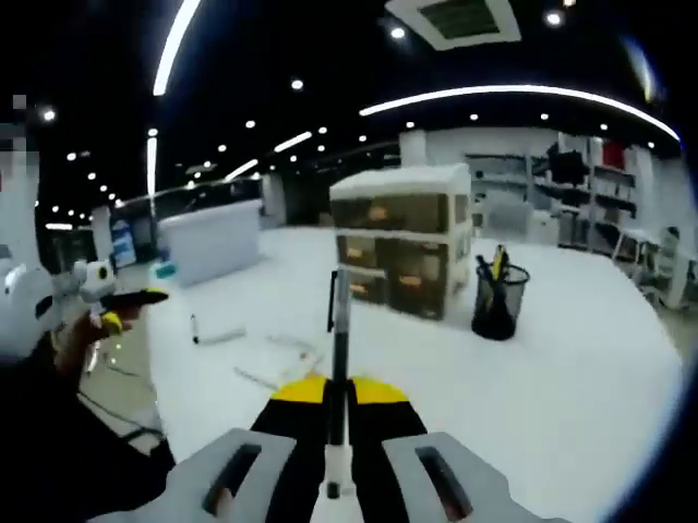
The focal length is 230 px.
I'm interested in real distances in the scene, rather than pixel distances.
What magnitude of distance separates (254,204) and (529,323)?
2.938ft

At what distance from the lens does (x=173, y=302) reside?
557 millimetres

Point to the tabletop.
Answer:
[567,371]

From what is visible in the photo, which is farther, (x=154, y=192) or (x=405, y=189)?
(x=154, y=192)

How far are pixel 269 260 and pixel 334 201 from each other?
0.55 m

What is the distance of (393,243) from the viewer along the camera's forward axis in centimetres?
36.3

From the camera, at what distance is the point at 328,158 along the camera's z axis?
18.884 feet

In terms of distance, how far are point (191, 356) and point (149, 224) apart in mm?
6733

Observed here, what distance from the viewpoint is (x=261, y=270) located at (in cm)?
76.8

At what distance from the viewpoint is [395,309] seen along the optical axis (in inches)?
15.76

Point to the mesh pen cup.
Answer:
(498,301)

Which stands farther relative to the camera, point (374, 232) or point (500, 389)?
point (374, 232)

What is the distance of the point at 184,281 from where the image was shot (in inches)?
26.42

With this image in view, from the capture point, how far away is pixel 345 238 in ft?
1.42

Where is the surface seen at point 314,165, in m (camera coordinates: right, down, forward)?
(-0.804, -2.948, 5.957)

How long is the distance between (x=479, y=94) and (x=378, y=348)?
4.48m

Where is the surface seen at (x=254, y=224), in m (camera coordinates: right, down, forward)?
(-0.340, -0.174, 0.829)

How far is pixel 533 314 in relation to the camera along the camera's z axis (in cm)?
31.5

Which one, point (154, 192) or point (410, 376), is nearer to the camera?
point (410, 376)
